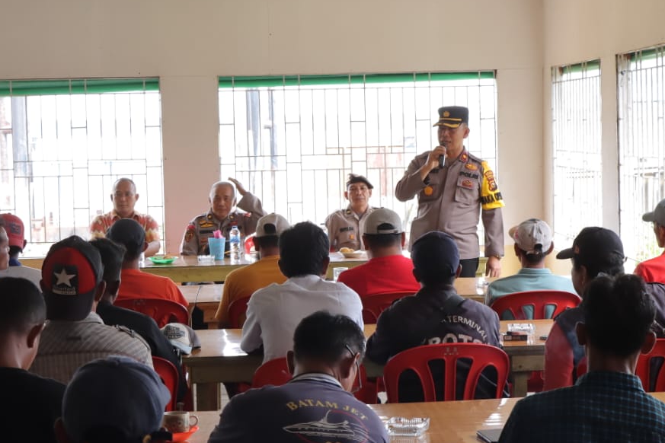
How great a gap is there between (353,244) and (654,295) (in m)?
4.44

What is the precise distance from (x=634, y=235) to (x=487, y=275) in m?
1.81

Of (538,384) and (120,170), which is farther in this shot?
(120,170)

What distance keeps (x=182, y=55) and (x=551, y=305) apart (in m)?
5.79

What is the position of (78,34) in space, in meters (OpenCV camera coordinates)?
(-2.23, -1.65, 10.03)

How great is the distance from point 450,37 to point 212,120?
2.26 meters

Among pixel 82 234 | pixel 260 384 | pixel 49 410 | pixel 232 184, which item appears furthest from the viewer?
pixel 82 234

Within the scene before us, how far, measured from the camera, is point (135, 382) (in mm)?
2039

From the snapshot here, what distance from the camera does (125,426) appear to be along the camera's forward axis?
1966mm

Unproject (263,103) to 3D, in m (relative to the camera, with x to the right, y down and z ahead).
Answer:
(-0.62, -1.07, 10.31)

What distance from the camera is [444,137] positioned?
24.6 feet

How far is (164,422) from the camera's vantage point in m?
3.15

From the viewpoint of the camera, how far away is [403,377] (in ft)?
12.9

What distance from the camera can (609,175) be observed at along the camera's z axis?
8474mm

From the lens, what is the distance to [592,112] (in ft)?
29.8

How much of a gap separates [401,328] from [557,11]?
252 inches

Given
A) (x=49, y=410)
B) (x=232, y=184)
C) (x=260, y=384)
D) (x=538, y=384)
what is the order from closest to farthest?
(x=49, y=410), (x=260, y=384), (x=538, y=384), (x=232, y=184)

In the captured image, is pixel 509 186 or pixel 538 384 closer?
pixel 538 384

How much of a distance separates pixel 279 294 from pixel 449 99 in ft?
20.8

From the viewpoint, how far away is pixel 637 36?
7.70 metres

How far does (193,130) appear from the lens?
400 inches

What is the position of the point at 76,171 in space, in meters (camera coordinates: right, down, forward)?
(-2.31, -0.45, 10.30)
